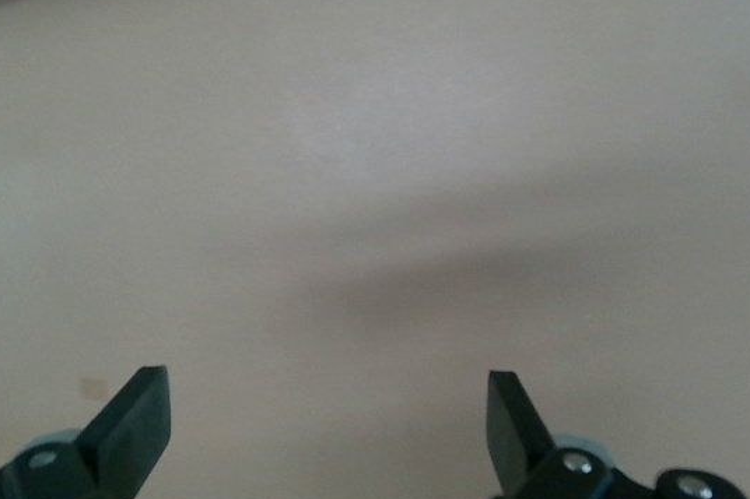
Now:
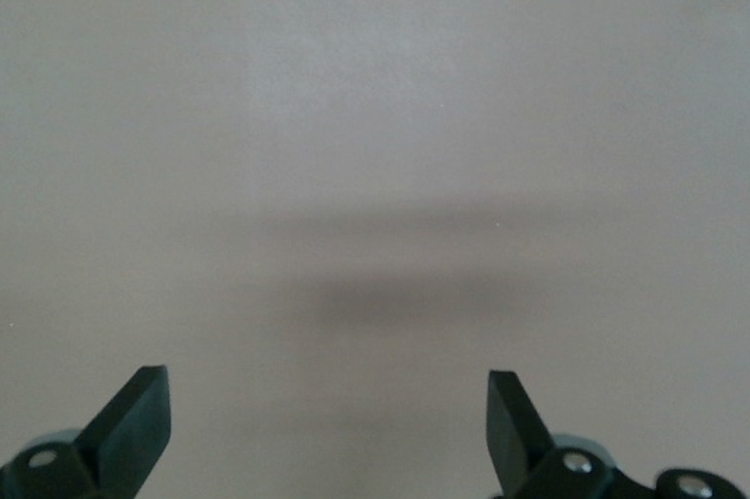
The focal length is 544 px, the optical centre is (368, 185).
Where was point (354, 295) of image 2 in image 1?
[459, 409]
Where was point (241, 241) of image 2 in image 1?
[339, 373]
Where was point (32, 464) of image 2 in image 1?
on the gripper
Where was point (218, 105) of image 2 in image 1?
[296, 247]
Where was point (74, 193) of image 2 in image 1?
[175, 352]
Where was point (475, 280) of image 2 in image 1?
[577, 375]
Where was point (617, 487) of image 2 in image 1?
on the gripper
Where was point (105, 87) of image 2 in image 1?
[188, 248]
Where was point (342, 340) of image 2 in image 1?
[454, 455]
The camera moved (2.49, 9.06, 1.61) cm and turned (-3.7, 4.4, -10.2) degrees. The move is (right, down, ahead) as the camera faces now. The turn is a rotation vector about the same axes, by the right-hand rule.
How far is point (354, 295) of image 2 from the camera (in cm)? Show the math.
Match in image 1: (459, 409)
Lens distortion: small
Without the rotation = (459, 409) rotated by (3.7, -4.4, 10.2) degrees = (378, 376)
Parallax in y = 376 − 295 = 81 px
Pixels from centre = 376 − 185 = 191 px
Depth = (focal length × move down − pixels from centre × move ahead) ÷ parallax = (544 × 9.06 − 191 × 1.61) ÷ 81 = (4928.64 − 307.51) ÷ 81 = 4621.13 ÷ 81 = 57.1 cm
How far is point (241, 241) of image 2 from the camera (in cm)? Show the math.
Match in image 1: (339, 373)
Lens distortion: small
Without the rotation = (339, 373) rotated by (3.7, -4.4, 10.2) degrees = (269, 325)
Parallax in y = 325 − 241 = 84 px
Pixels from centre = 325 − 185 = 140 px
Depth = (focal length × move down − pixels from centre × move ahead) ÷ parallax = (544 × 9.06 − 140 × 1.61) ÷ 84 = (4928.64 − 225.4) ÷ 84 = 4703.24 ÷ 84 = 56.0 cm
